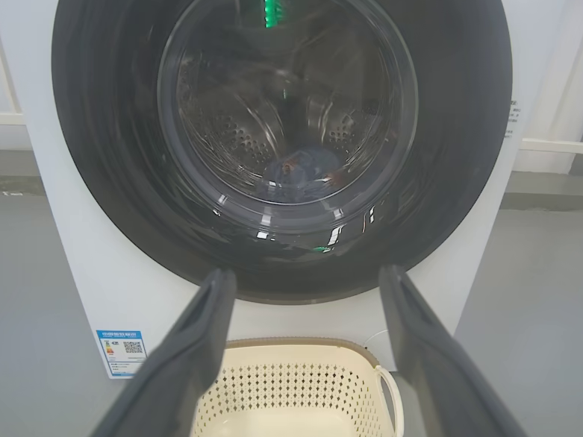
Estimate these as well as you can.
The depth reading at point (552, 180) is 1310 millimeters.
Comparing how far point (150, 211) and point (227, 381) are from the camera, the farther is point (227, 381).
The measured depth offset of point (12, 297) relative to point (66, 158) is 349 millimeters.
